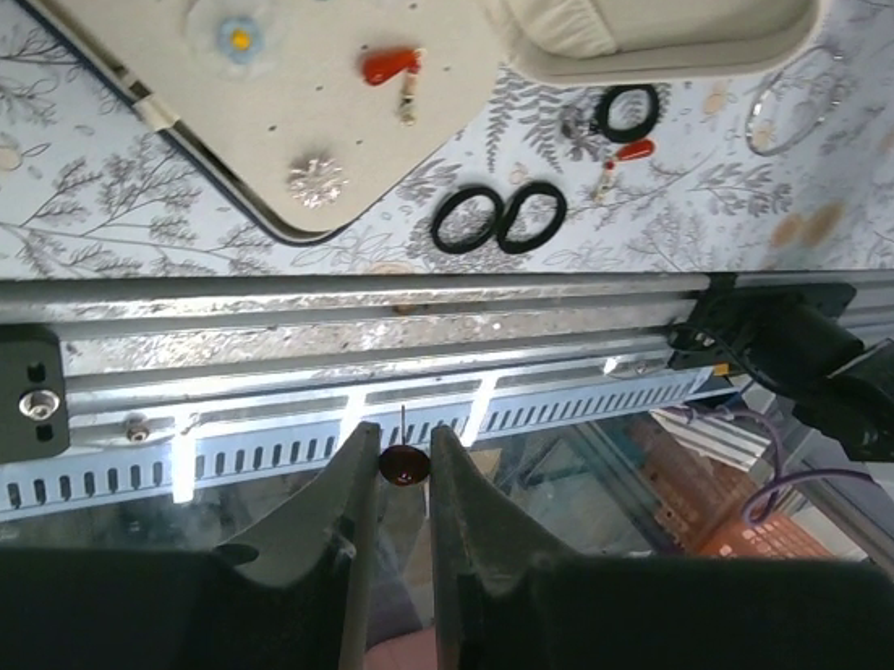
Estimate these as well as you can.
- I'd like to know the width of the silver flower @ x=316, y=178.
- I'd say 20 millimetres.
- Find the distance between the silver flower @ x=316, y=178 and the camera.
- Roughly 233 millimetres from the viewpoint.
